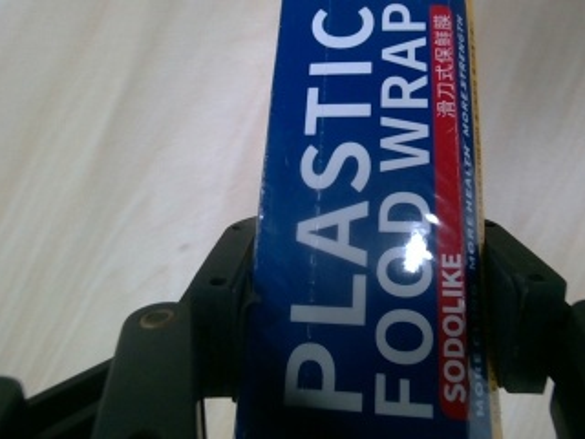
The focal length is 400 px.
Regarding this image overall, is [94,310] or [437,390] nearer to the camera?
[437,390]

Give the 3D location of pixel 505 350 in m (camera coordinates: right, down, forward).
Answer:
(0.040, 0.024, 0.070)

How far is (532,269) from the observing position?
0.069 m

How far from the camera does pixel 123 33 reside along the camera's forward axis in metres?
0.202

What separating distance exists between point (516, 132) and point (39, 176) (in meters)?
0.251

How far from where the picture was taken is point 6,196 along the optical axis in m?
0.201

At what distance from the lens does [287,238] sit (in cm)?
7.3

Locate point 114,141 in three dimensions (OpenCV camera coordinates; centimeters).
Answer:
(-8.8, -3.9, 20.3)

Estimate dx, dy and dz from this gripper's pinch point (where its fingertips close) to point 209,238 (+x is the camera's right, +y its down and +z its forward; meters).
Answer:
(-0.060, 0.002, 0.093)

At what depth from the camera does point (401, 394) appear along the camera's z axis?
0.064m

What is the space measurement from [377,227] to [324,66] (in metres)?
0.034

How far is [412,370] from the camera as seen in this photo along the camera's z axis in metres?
0.065

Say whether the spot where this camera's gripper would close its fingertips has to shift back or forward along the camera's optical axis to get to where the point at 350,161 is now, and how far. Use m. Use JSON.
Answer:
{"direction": "back", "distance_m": 0.040}

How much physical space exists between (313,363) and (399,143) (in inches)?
1.65

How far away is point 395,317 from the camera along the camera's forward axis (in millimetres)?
67

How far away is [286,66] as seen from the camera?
0.080 metres

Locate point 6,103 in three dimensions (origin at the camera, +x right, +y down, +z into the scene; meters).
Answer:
(-0.137, -0.056, 0.200)

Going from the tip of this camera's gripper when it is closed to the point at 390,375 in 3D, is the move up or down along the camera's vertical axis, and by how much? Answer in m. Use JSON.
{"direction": "down", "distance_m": 0.019}

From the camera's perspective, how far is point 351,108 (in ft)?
0.244

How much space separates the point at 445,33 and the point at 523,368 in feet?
0.211

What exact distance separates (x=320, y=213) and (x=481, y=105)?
0.184 m

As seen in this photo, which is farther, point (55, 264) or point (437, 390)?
point (55, 264)

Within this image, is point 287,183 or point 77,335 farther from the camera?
point 77,335

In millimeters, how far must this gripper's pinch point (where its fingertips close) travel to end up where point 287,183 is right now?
44
